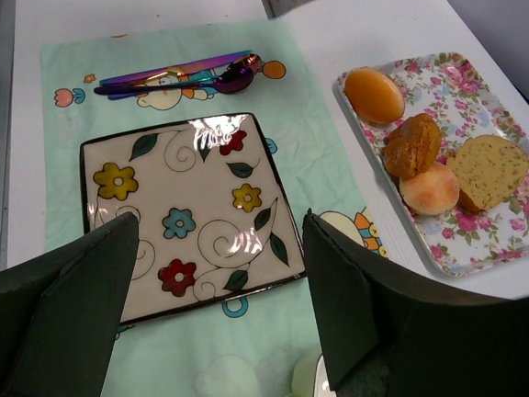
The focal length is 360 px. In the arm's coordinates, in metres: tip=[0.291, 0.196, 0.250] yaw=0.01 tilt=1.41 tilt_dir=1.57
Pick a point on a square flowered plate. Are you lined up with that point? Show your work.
Square flowered plate: at (199, 181)
Spot straight below the gripper: (207, 316)
Gap right in the image ≈ -0.016 m
Gap up in the image ≈ 0.144 m
Image right, in the arm's axes = (cos(yaw), sin(yaw)) = (cos(0.01), sin(0.01)) = (1.000, 0.010)
Image up, in the arm's axes = (-sin(yaw), cos(yaw)) = (-0.010, 1.000)
Move = gap right * image right + gap up * image up = -0.016 * (1.000, 0.010) + 0.144 * (-0.010, 1.000) = (-0.017, 0.144) m
Target = tip + move = (0.291, 0.196) + (-0.017, 0.144) = (0.274, 0.340) m
Distance to move = sqrt((-0.017)^2 + 0.144^2) = 0.145 m
Lined up (within 0.02 m)? 0.145 >= 0.02, so no
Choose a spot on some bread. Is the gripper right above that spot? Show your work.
Bread: at (490, 166)
Spot straight below the gripper: (207, 316)
Gap right in the image ≈ 0.328 m
Gap up in the image ≈ 0.169 m
Image right, in the arm's axes = (cos(yaw), sin(yaw)) = (cos(0.01), sin(0.01)) = (1.000, 0.010)
Image up, in the arm's axes = (-sin(yaw), cos(yaw)) = (-0.010, 1.000)
Move = gap right * image right + gap up * image up = 0.328 * (1.000, 0.010) + 0.169 * (-0.010, 1.000) = (0.326, 0.172) m
Target = tip + move = (0.291, 0.196) + (0.326, 0.172) = (0.617, 0.368) m
Distance to move = sqrt(0.326^2 + 0.172^2) = 0.369 m
Lined up (within 0.02 m)? 0.369 >= 0.02, so no
